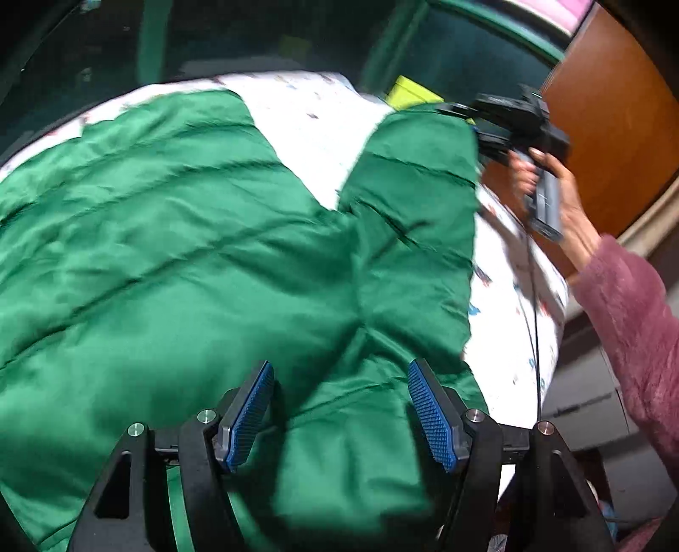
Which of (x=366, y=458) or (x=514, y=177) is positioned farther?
(x=514, y=177)

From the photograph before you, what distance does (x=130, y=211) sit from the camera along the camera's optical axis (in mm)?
137

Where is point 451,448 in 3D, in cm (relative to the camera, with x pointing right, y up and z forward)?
(3.2, -4.5, 6.1)

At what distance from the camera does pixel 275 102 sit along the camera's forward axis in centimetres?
37.6

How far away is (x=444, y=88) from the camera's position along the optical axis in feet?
1.803

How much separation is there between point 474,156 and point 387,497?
0.257 metres

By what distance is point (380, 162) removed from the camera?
0.685 feet

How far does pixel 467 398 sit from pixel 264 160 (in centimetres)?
27.1

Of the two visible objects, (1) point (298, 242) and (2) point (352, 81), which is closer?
(1) point (298, 242)

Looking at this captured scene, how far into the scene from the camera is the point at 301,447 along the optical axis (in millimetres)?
120

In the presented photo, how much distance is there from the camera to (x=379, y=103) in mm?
515

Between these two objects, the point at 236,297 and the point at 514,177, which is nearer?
the point at 236,297

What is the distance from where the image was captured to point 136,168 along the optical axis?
161 millimetres

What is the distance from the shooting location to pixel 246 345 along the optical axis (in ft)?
0.441

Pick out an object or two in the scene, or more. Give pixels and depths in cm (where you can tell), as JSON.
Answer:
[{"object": "wooden panel", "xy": [611, 111]}, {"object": "white patterned bed cover", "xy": [309, 123], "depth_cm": 36.1}, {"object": "green quilted puffer jacket", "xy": [178, 237], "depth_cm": 14.3}]

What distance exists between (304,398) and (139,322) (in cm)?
10.6

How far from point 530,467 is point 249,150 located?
297mm

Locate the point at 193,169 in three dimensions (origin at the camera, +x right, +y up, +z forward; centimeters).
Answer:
(-12.7, 10.6, 18.1)
